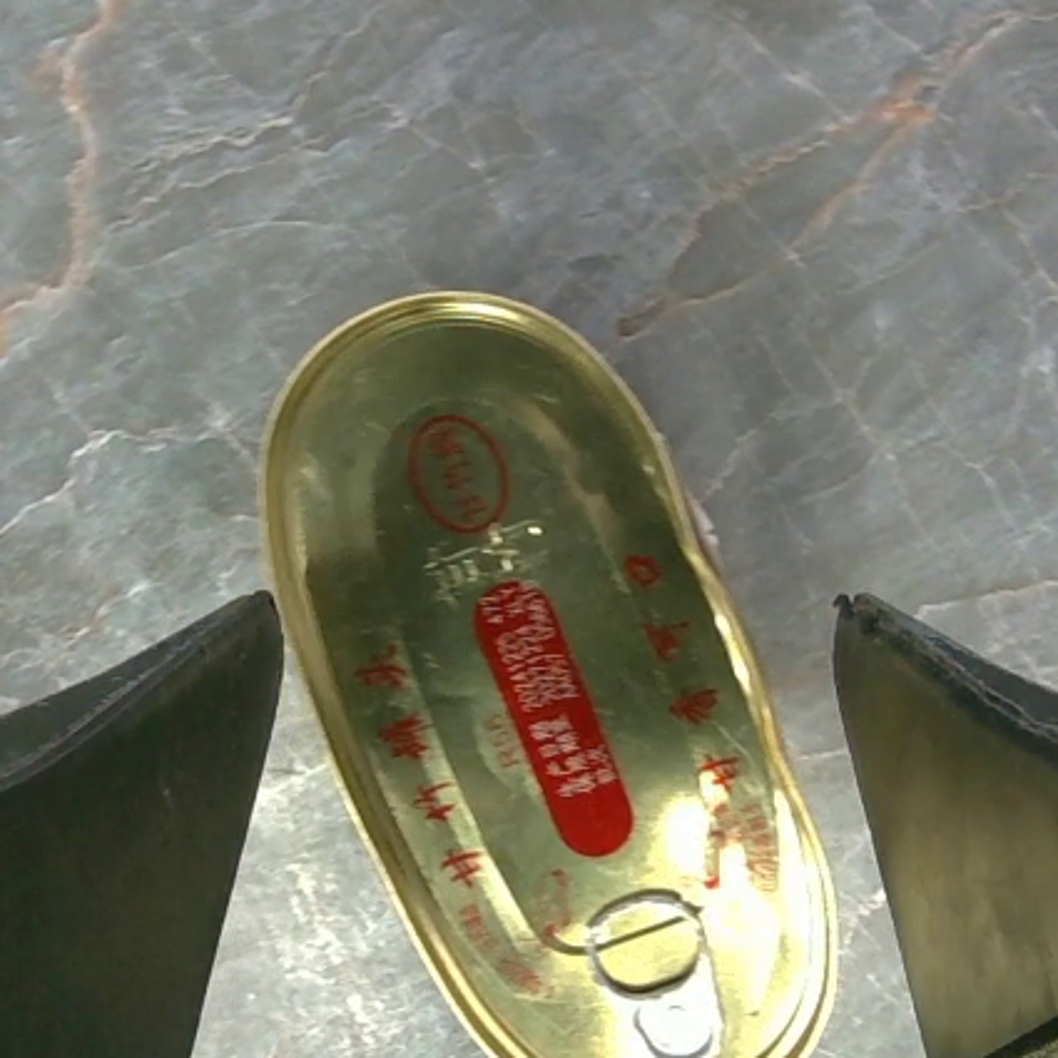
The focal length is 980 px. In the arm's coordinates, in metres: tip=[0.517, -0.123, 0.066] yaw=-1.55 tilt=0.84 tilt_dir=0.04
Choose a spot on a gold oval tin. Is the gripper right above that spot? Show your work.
Gold oval tin: at (511, 621)
Spot straight below the gripper: (555, 615)
Gap right in the picture ≈ -0.007 m
Gap up in the picture ≈ -0.001 m
Picture right, in the arm's axes = (cos(yaw), sin(yaw)) = (cos(-1.55), sin(-1.55)) = (0.021, -1.000)
Picture up, in the arm's axes = (-sin(yaw), cos(yaw)) = (1.000, 0.021)
Move = gap right * picture right + gap up * picture up = -0.007 * (0.021, -1.000) + (-0.001) * (1.000, 0.021) = (-0.001, 0.007) m
Goal = tip + move = (0.517, -0.123) + (-0.001, 0.007) = (0.516, -0.116) m
Length of the move = sqrt((-0.001)^2 + 0.007^2) = 0.007 m
Lined up (within 0.02 m)? 0.007 < 0.02, so yes
